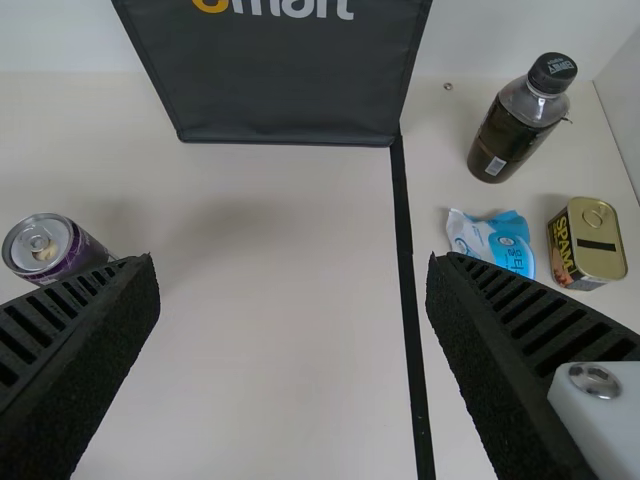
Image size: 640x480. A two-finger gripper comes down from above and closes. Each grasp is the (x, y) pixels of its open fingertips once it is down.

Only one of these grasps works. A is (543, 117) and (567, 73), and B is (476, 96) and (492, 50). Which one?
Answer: A

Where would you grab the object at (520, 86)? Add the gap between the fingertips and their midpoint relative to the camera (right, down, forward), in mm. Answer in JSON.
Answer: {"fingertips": [[508, 73], [575, 103]], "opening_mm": 73, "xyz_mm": [227, -156, 400]}

